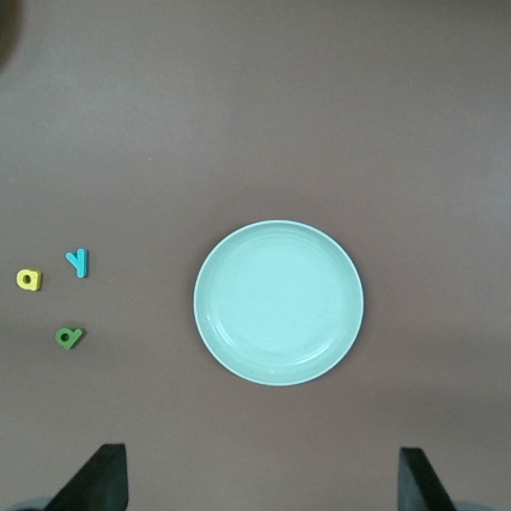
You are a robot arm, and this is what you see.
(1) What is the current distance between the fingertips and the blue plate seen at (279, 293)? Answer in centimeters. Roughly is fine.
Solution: 40
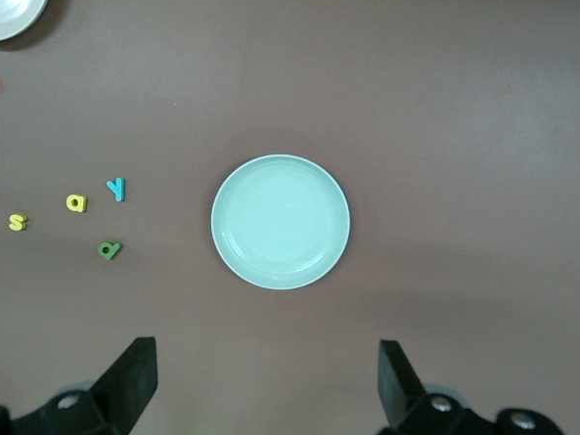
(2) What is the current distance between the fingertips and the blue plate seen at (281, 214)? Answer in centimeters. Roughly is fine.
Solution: 40
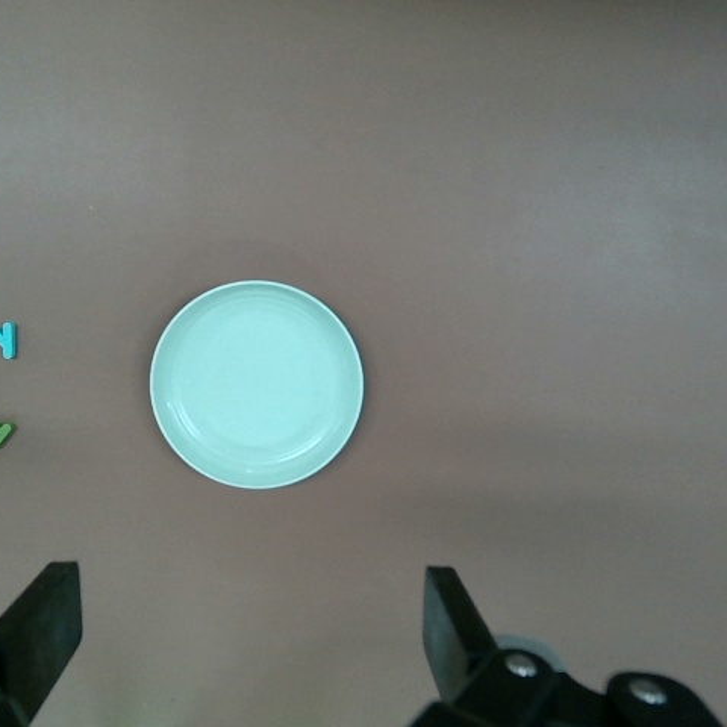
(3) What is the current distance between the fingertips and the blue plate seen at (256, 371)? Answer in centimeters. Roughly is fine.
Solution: 40
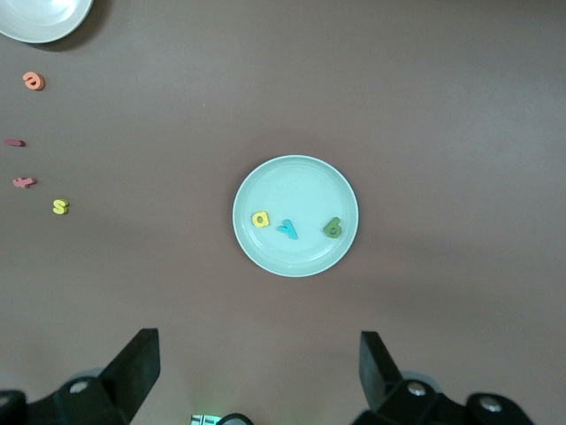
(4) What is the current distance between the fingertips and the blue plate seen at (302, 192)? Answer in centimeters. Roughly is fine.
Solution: 40
